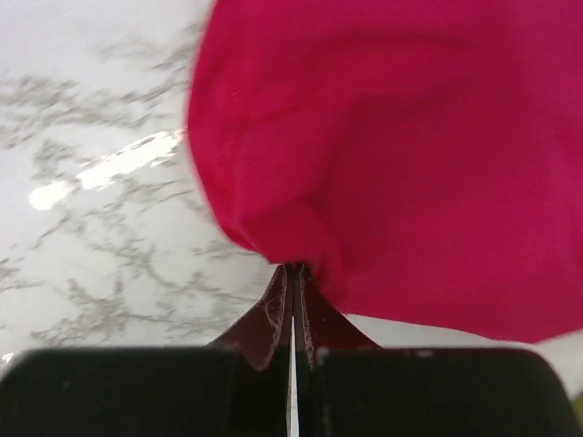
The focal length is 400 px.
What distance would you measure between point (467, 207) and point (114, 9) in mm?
158

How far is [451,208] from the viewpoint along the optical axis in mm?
173

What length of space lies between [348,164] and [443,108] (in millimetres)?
44

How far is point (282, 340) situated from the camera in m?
0.081

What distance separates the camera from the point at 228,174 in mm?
155

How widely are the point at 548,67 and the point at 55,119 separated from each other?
19.0 centimetres

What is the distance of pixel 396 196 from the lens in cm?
16.9

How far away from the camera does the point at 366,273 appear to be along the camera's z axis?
177 mm

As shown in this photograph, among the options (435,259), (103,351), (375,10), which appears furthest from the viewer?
(435,259)

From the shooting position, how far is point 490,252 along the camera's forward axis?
181 millimetres

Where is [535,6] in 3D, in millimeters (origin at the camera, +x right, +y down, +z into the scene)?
(91, -79, 145)

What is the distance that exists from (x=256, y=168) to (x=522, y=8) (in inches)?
4.56

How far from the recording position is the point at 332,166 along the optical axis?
161mm

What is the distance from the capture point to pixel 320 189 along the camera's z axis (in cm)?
16.3

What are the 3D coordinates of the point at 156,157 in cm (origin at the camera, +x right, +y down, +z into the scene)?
(-5.2, -2.4, 15.3)

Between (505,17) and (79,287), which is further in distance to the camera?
(79,287)

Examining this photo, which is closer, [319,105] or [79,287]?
[319,105]

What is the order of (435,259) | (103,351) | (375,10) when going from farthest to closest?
(435,259) > (375,10) > (103,351)

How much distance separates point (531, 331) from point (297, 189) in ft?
0.482

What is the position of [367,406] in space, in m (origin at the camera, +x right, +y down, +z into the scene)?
(0.006, 0.015, 0.031)

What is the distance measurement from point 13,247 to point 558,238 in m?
0.240

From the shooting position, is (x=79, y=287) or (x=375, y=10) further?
(x=79, y=287)

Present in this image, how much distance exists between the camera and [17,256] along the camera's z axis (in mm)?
162
